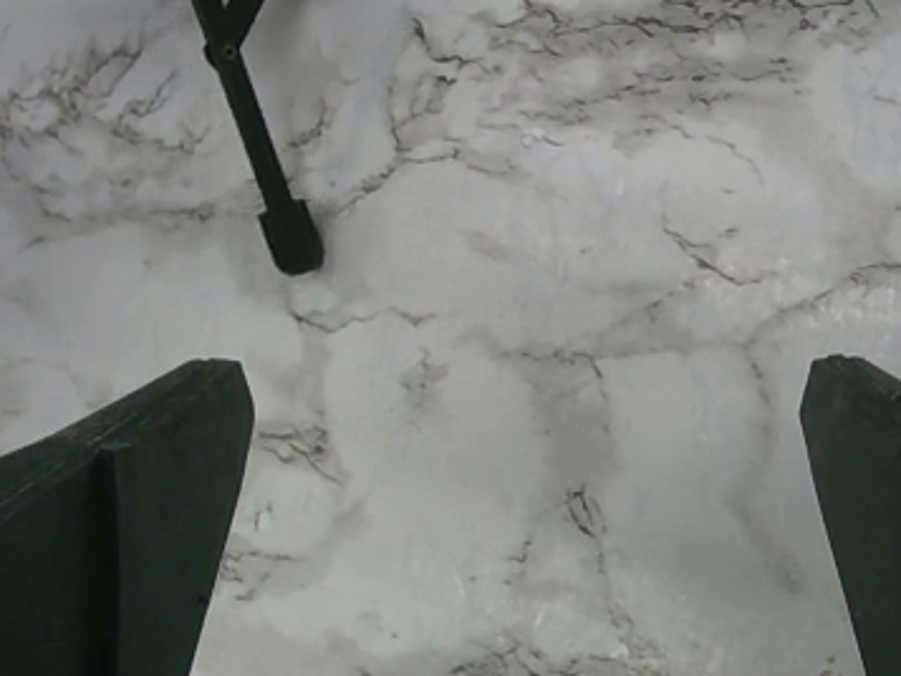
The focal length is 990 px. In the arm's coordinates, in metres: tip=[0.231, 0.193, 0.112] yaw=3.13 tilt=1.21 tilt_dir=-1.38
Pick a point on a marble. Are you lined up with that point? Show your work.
Marble: at (745, 21)
Going straight down, the gripper lands at: (738, 442)
Error right in the picture: about 0.010 m
Error up in the picture: about 0.106 m
Picture right, in the arm's axes = (cos(yaw), sin(yaw)) = (cos(3.13), sin(3.13)) = (-1.000, 0.012)
Picture up, in the arm's axes = (-sin(yaw), cos(yaw)) = (-0.012, -1.000)
Move = error right * picture right + error up * picture up = 0.010 * (-1.000, 0.012) + 0.106 * (-0.012, -1.000) = (-0.011, -0.106) m
Goal = tip + move = (0.231, 0.193) + (-0.011, -0.106) = (0.220, 0.087) m
Length of the move = sqrt((-0.011)^2 + (-0.106)^2) = 0.107 m
Lined up (within 0.02 m)? 0.107 >= 0.02, so no
